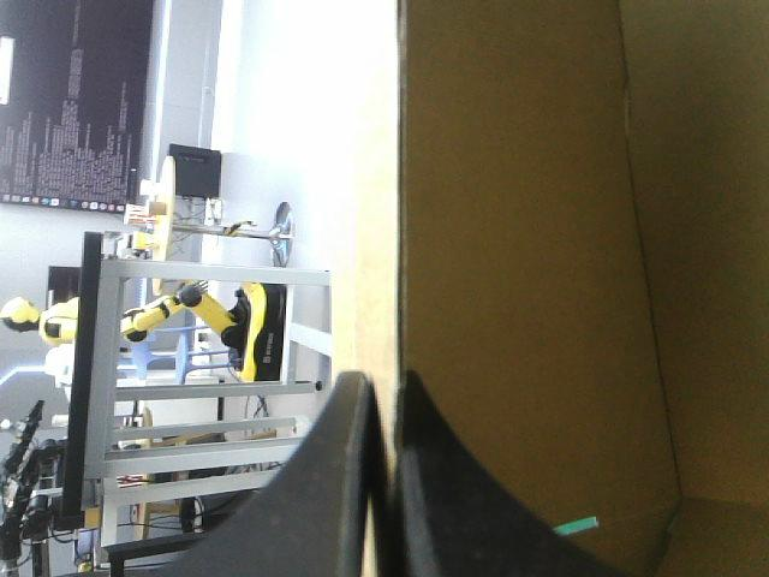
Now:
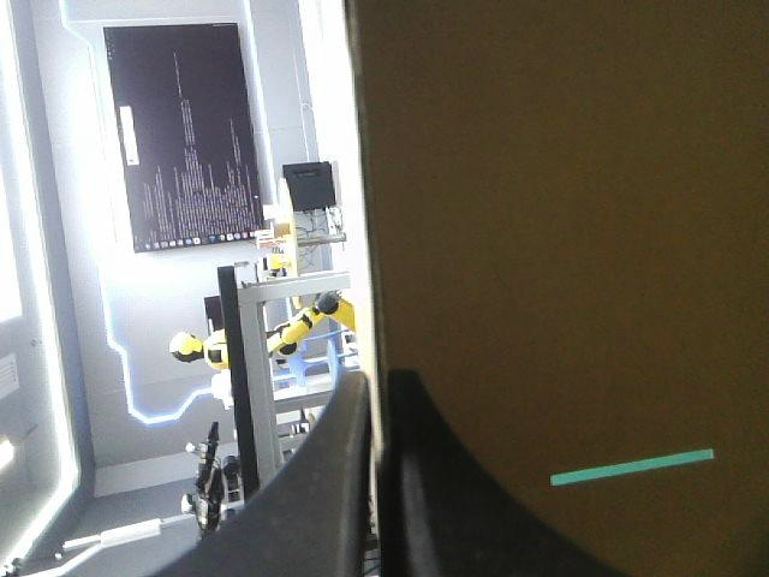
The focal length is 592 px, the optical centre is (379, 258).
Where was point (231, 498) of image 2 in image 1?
[43, 484]
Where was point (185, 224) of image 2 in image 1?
[46, 181]
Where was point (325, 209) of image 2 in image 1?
[205, 199]
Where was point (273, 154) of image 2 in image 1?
[162, 130]
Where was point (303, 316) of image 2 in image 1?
[161, 304]
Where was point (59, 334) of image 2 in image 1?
out of view
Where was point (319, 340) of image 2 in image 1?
[171, 333]
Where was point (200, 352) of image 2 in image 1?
[35, 323]
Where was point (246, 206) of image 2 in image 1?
[120, 177]
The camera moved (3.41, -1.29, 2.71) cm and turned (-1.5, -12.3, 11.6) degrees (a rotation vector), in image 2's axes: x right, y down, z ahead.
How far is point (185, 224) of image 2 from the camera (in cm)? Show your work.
Match in image 1: (46, 181)
Lens distortion: small
With the camera's turn undone = (46, 181) rotated by (1.5, 12.3, -11.6) degrees = (187, 223)
Parallax in x = 187 - 185 = 2 px, too small to triangulate
Depth by eye ≈ 562.6 cm
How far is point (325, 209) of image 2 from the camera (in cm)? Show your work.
Match in image 1: (205, 199)
Lens distortion: small
With the camera's turn undone = (205, 199) rotated by (1.5, 12.3, -11.6) degrees = (326, 208)
Parallax in x = 326 - 325 = 1 px, too small to triangulate
Depth by eye ≈ 566.1 cm
